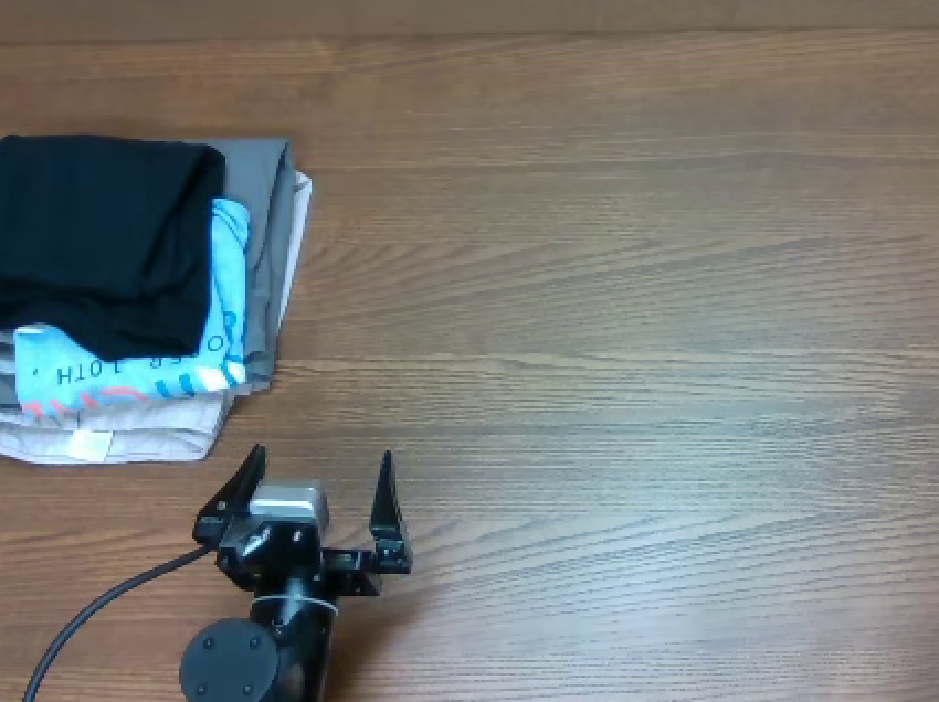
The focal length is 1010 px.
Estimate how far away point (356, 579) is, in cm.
70.3
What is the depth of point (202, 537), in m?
0.704
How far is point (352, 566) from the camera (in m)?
0.680
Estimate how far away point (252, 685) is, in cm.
57.6
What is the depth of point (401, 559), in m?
0.724
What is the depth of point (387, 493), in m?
0.716
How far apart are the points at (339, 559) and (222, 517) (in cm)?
9.0
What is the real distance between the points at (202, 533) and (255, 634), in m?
0.135
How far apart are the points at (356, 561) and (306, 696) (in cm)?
9.1
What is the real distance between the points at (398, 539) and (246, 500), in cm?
13.1
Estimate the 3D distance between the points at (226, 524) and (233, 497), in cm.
2.6
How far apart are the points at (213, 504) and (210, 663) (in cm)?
15.0
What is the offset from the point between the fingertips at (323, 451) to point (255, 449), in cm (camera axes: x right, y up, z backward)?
-4.8, 0.2, 0.9
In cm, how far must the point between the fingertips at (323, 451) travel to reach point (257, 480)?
5.4
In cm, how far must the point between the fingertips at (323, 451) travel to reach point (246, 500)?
6.6
